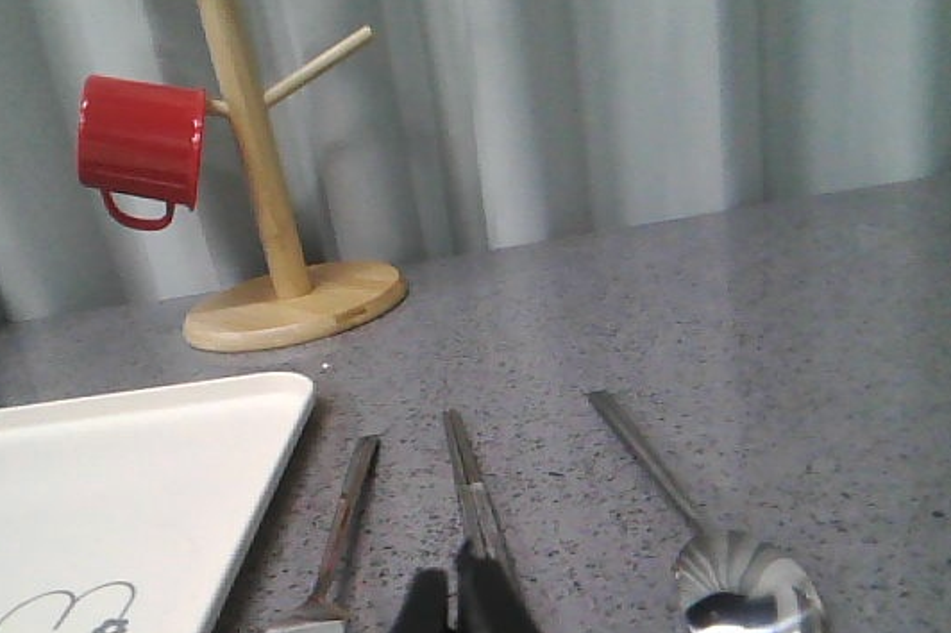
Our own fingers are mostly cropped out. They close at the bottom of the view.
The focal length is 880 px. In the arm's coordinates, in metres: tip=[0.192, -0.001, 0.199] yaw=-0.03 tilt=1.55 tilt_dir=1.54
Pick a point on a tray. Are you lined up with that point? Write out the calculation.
Tray: pixel (65, 539)
Where the gripper would land if lowered straight down: below the picture
Offset right in the picture: about -0.171 m
Offset up in the picture: about 0.208 m
Picture right, in the arm's axes = (cos(yaw), sin(yaw)) = (cos(-0.03), sin(-0.03)) = (1.000, -0.030)
Picture up, in the arm's axes = (-sin(yaw), cos(yaw)) = (0.030, 1.000)
Move = offset right * picture right + offset up * picture up = -0.171 * (1.000, -0.030) + 0.208 * (0.030, 1.000) = (-0.165, 0.213) m
Goal = tip + move = (0.192, -0.001) + (-0.165, 0.213) = (0.027, 0.212) m
Distance to move = sqrt((-0.165)^2 + 0.213^2) = 0.269 m
Lined up (within 0.02 m)? 0.269 >= 0.02, so no
